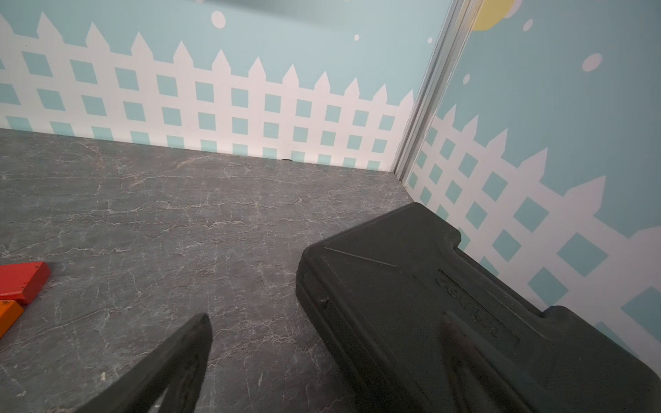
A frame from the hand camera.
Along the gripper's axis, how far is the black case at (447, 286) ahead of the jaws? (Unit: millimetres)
Around 89 millimetres
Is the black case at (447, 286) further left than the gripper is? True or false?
False
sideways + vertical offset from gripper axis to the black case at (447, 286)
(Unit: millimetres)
Right by 107 millimetres; down by 67 millimetres
